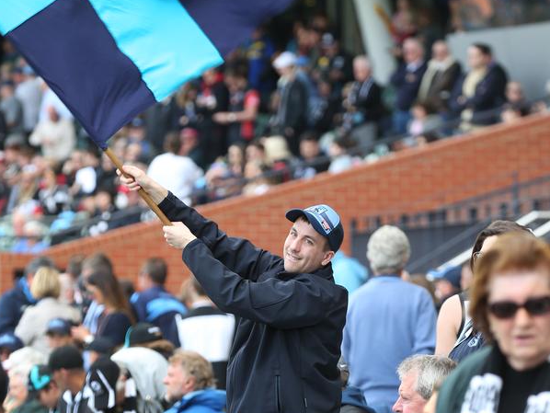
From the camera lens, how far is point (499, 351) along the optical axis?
7919 mm

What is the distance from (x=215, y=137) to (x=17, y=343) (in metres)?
20.8

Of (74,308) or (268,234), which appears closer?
(74,308)

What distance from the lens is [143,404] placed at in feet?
55.1

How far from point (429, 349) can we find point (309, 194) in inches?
727

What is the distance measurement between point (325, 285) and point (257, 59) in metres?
32.8

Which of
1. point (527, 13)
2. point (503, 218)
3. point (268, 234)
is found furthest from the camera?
point (527, 13)

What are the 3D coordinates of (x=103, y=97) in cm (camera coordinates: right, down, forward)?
(-89, -56, 1386)

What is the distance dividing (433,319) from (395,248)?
0.59 meters

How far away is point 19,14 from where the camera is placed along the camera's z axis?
13.9m

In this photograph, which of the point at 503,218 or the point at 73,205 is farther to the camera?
the point at 73,205

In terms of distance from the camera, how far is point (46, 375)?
17064 mm

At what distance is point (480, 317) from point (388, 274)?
8532 millimetres

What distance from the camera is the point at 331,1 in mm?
54463

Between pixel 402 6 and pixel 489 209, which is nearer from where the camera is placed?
pixel 489 209

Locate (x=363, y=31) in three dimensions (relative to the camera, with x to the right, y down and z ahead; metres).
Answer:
(1.51, -2.98, 45.59)

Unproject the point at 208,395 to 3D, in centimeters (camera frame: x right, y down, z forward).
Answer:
(-39, 111, 1569)

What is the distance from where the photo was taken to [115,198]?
37.0m

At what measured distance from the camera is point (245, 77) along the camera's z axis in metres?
42.9

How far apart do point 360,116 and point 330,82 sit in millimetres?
2933

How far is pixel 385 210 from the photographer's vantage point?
34.4 meters

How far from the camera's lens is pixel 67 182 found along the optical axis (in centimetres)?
3878

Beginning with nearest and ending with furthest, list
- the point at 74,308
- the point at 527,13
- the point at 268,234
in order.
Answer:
the point at 74,308
the point at 268,234
the point at 527,13
